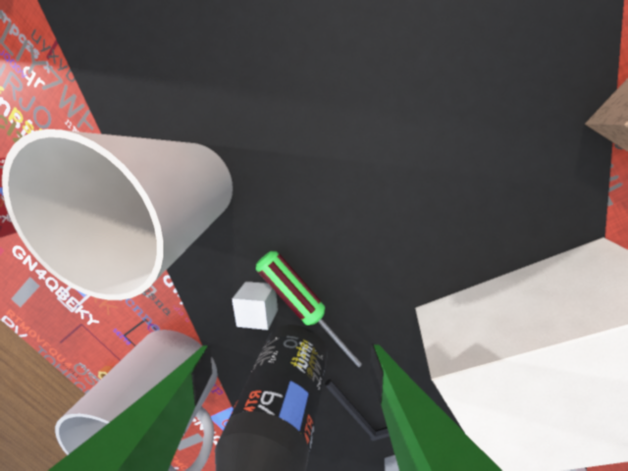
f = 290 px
Q1. What is the distance between the camera and the point at <391, 258>? Report lengths in meters.
A1. 0.217 metres from the camera.

Q2. The hex key at <356, 413> to the nut at <104, 371>, how far? Report lengths in meters.
A2. I'd say 0.286 metres.

Q3. Give me the depth of the screwdriver at <296, 293>. Report lengths in meters.
A3. Roughly 0.220 metres from the viewpoint.

Q4. Give me the depth of the cube at <255, 305>. Report lengths in meters.
A4. Close to 0.224 metres.

Q5. Is the box at <539, 360> located more distant from the camera compared to the cup at <105, 208>?
A5. no

Q6. How far is the cup at <105, 208> located from the screwdriver at <296, 293>? Report lengths in meters.
A6. Straight line: 0.141 metres.

Q7. is the mug at <130, 387> behind the nut at <104, 371> depth-wise
A7. no

